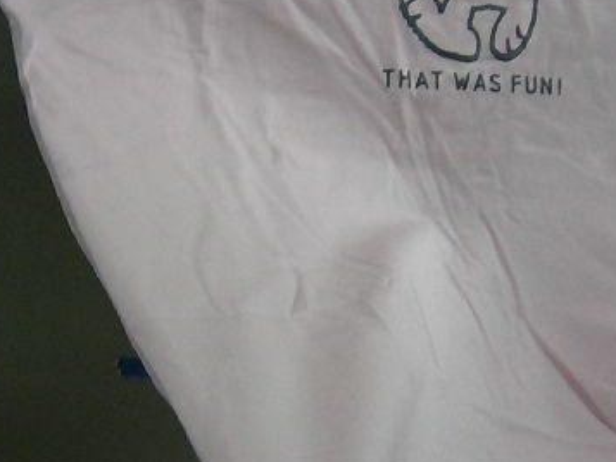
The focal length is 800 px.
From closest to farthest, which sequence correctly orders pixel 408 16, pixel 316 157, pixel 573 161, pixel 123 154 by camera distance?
1. pixel 123 154
2. pixel 316 157
3. pixel 408 16
4. pixel 573 161

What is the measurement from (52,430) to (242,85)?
0.195 metres

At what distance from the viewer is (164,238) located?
343 mm

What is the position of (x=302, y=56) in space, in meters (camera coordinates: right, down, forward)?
(-0.003, -0.090, 0.417)

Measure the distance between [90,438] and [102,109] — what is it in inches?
6.35

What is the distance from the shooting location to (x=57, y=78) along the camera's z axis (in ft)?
1.204

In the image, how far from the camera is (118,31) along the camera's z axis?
15.29 inches

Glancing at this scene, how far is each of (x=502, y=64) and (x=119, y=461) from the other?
11.65 inches

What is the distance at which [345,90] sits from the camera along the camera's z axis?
0.426 m

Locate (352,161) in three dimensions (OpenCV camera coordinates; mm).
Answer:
(23, -36, 421)

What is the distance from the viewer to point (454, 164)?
0.446 metres

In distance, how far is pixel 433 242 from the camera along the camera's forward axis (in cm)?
42.9

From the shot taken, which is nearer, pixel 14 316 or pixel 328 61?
pixel 14 316

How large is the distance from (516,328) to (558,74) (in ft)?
0.482

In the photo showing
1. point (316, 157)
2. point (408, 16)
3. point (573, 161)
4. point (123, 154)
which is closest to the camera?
point (123, 154)

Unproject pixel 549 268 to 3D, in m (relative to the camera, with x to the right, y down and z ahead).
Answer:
(0.134, 0.021, 0.456)

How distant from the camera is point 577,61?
18.65 inches

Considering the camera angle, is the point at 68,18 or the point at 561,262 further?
the point at 561,262

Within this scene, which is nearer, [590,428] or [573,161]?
[590,428]

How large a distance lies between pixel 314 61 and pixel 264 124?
4.5cm

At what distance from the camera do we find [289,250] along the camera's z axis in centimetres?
37.2

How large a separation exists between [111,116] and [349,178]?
0.407 ft

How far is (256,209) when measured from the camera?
37.9 centimetres
